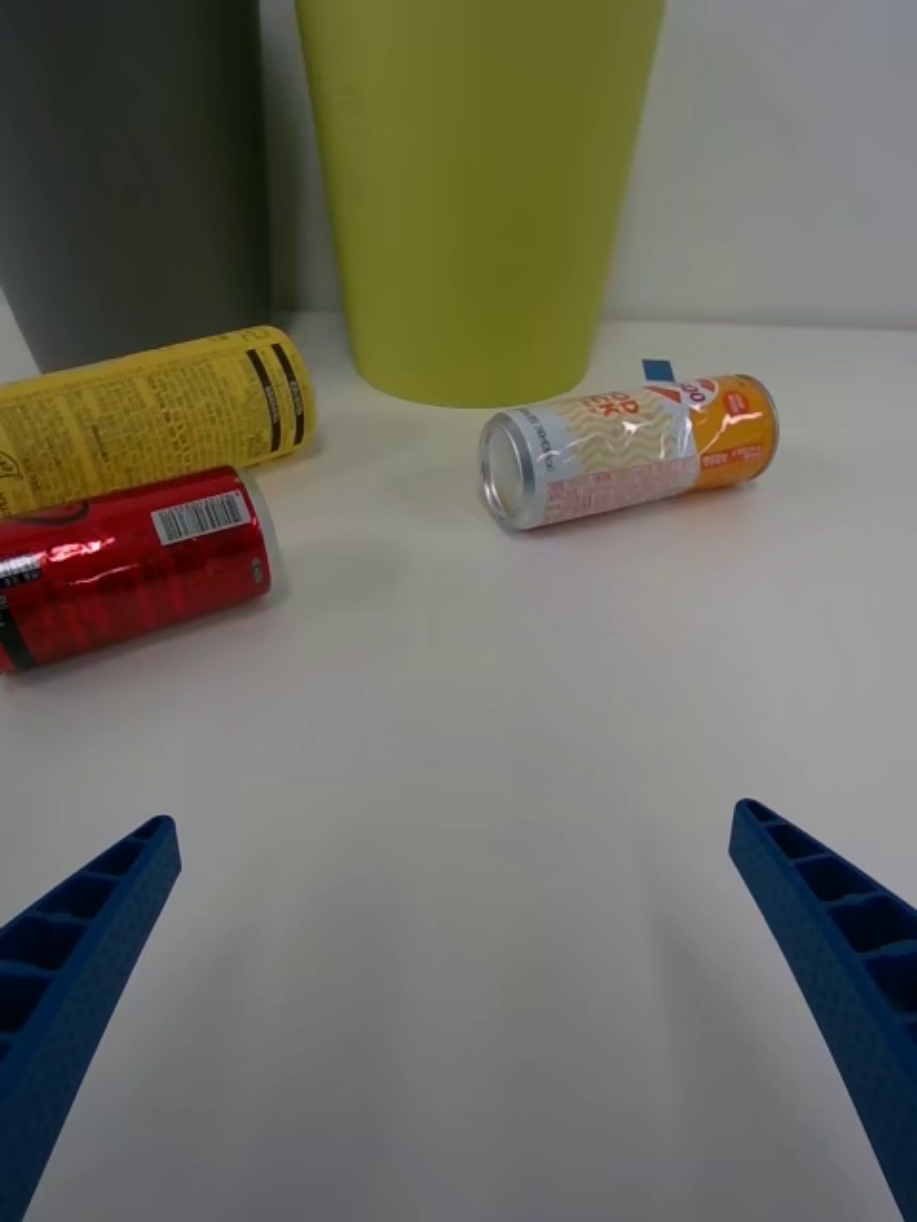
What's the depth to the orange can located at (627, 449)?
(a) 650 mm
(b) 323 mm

b

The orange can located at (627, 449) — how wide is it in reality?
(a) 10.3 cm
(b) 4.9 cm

b

